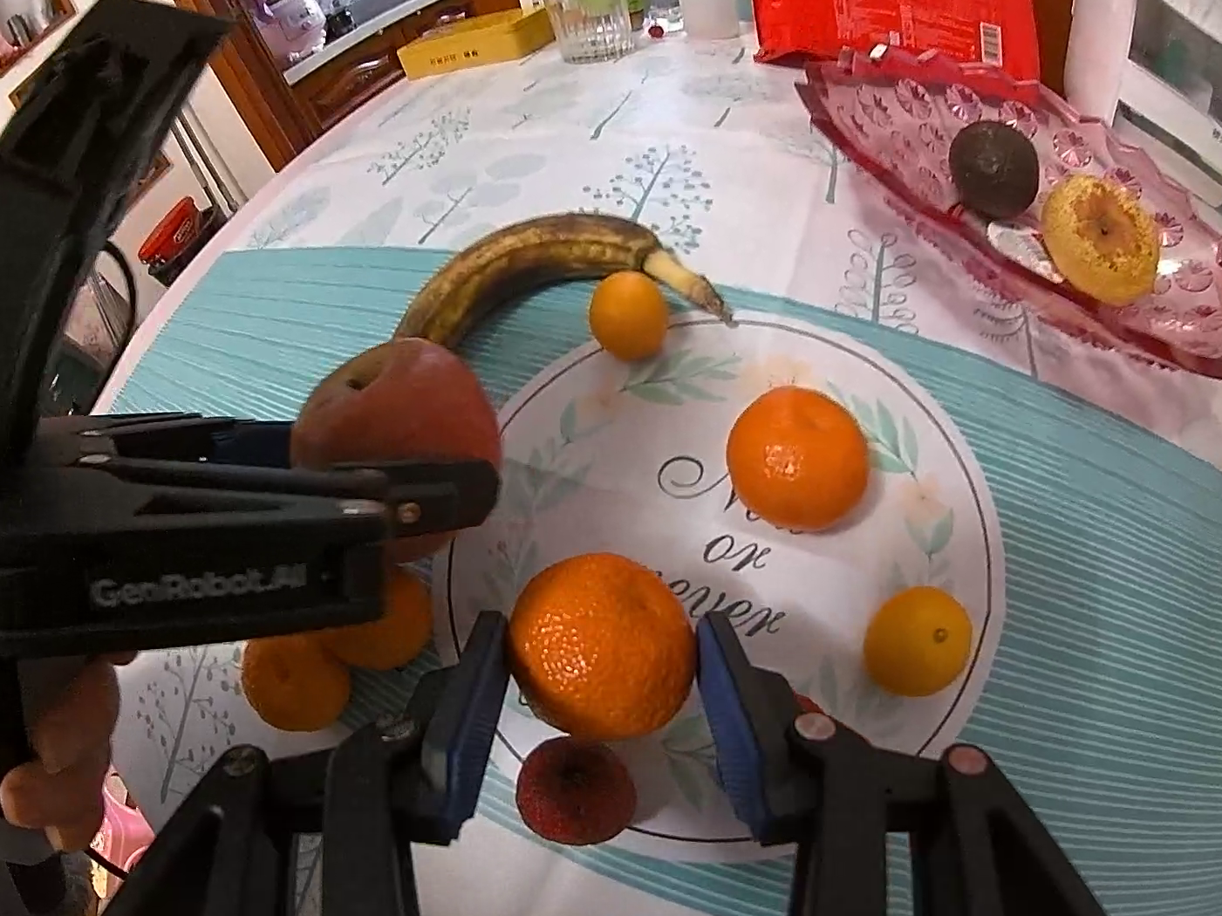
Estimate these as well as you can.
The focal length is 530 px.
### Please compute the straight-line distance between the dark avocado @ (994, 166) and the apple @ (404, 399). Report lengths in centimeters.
29.8 cm

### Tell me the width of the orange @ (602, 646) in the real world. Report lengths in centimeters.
3.9 cm

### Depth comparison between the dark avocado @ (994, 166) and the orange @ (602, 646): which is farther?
The dark avocado

